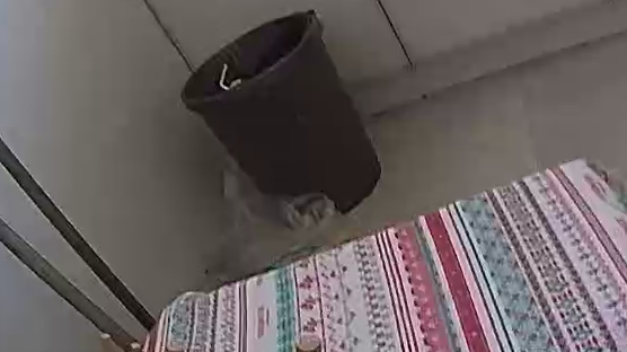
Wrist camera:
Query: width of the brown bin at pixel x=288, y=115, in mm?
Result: About 213 millimeters.
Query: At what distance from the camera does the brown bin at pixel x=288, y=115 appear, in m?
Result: 1.048 meters.
